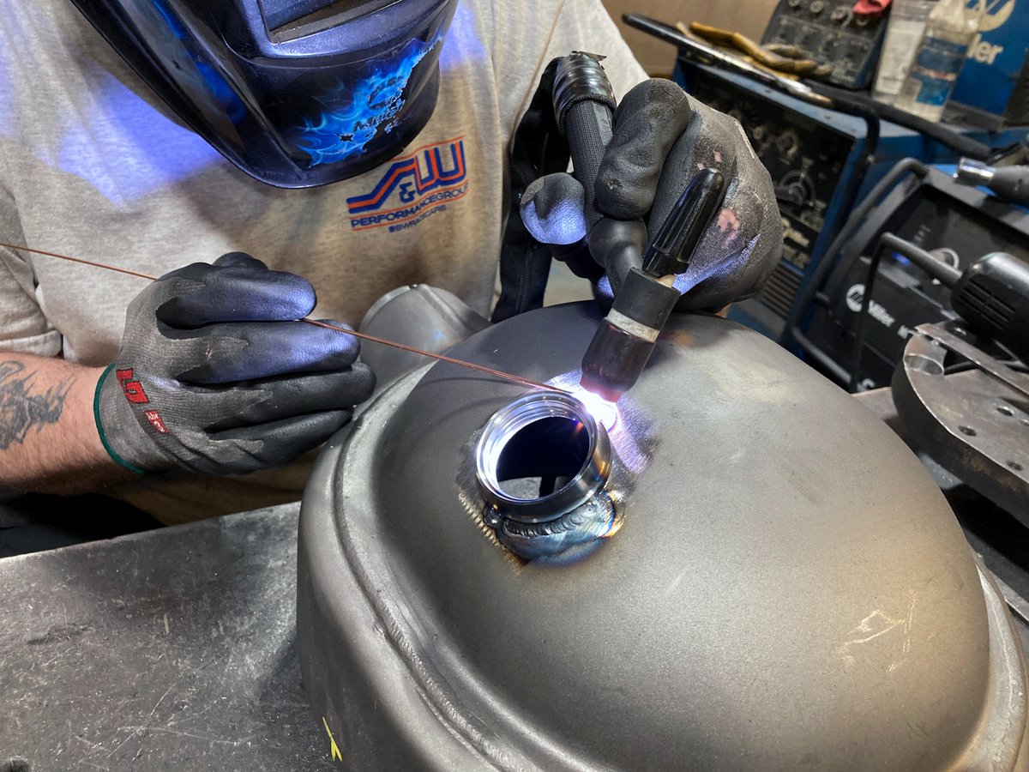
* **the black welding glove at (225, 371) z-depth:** 19.7 in.
